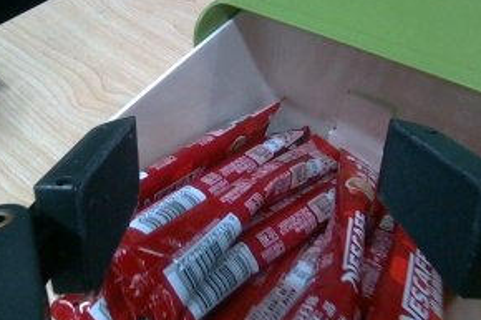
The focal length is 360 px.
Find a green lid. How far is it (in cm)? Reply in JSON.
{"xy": [450, 2], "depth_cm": 15.3}
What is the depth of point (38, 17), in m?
0.423
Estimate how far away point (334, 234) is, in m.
0.136
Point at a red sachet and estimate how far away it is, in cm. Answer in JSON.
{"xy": [173, 171], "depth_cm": 15.6}
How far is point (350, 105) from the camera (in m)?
0.187
